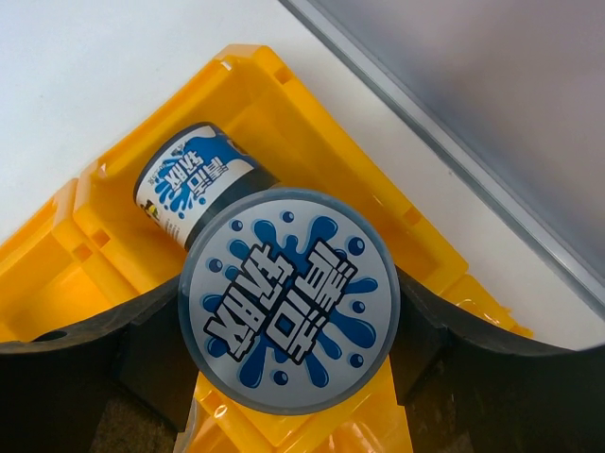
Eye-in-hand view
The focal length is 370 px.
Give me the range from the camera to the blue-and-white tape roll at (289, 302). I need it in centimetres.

Somewhere near 10.0 cm.

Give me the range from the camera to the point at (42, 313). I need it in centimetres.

Somewhere near 23.7 cm.

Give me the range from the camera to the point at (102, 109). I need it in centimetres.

Somewhere near 25.1 cm.

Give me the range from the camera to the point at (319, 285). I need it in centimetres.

Somewhere near 10.0 cm.

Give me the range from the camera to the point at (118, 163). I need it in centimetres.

Somewhere near 20.6 cm.

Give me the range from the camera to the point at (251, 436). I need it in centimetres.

Somewhere near 15.8 cm.

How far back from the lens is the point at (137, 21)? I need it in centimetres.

It's roughly 25.6 cm from the lens.

